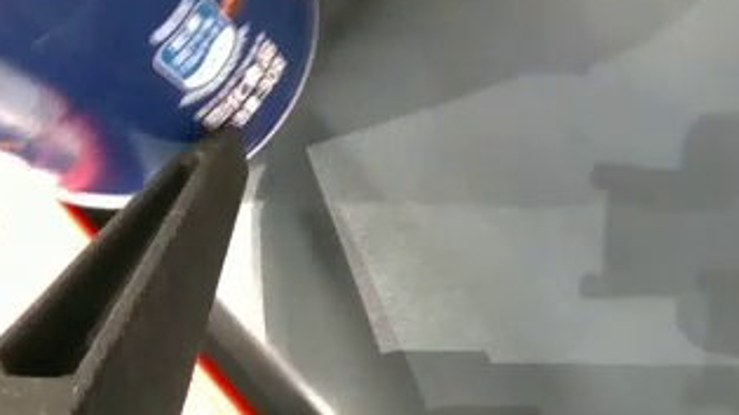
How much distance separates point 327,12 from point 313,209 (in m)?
0.038

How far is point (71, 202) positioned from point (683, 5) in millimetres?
119

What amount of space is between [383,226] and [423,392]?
30 millimetres

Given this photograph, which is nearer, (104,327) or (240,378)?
(104,327)

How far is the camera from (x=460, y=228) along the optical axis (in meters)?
0.137

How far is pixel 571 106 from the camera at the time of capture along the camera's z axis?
5.47 inches

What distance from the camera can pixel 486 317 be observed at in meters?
0.134

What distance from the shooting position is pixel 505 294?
0.441ft

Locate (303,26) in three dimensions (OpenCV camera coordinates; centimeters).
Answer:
(-1.1, -3.3, 14.3)

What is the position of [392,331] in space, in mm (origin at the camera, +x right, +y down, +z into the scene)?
(5, 22, 136)

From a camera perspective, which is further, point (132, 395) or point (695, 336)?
point (695, 336)

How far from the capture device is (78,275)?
0.312 feet

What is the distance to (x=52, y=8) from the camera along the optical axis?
0.096 meters

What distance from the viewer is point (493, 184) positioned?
138 millimetres

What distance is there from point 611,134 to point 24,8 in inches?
3.73

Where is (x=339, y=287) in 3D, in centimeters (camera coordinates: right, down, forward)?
(-0.5, 1.4, 13.9)

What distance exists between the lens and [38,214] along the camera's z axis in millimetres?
151

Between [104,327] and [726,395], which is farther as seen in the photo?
[726,395]

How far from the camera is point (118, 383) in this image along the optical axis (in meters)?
0.087

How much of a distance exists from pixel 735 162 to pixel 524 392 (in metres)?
0.057
